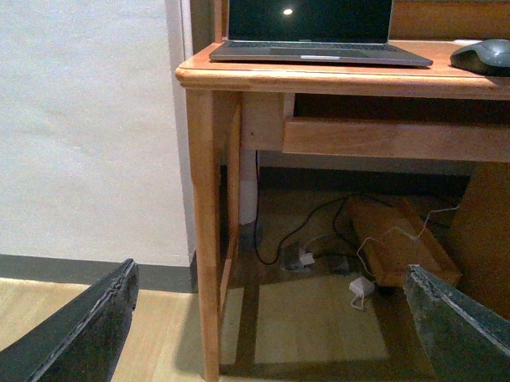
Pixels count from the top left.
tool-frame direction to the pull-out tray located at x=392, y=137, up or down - down
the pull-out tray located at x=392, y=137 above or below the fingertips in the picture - above
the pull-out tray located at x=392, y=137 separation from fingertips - 15.7 inches
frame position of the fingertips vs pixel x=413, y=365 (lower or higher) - higher
